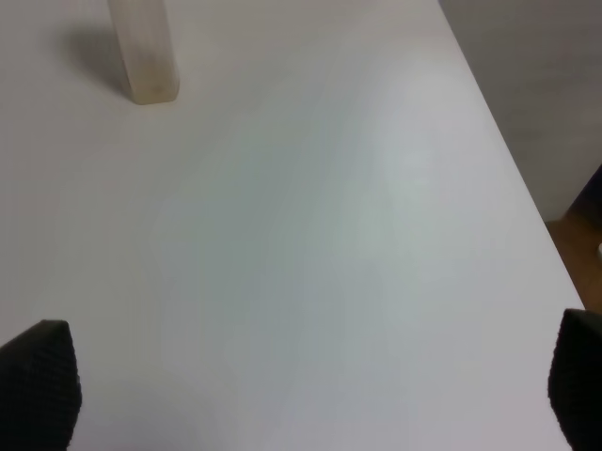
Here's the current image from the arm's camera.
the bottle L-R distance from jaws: 11.5cm left.
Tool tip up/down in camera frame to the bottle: Up.
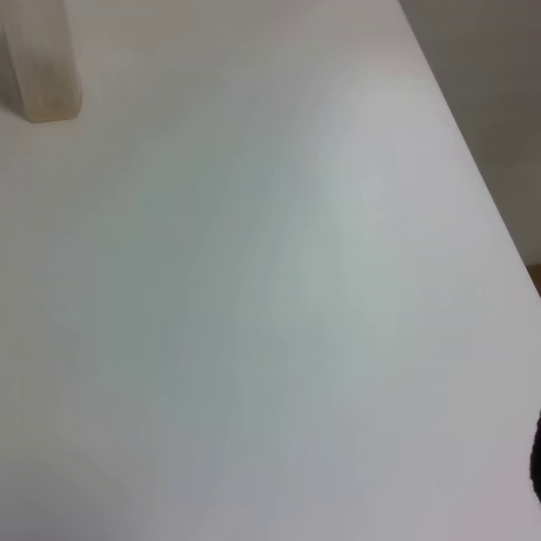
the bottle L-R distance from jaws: 11.5cm left.
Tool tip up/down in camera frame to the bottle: Up.
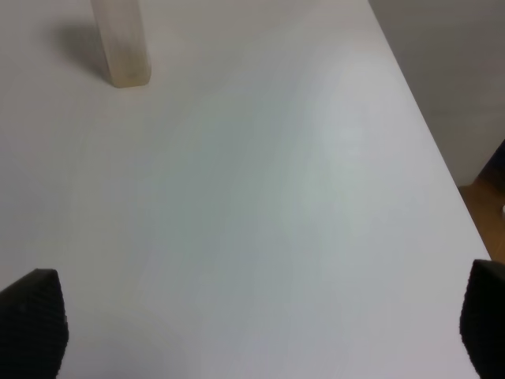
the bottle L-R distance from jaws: 11.4cm left.
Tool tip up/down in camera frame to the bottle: Up.
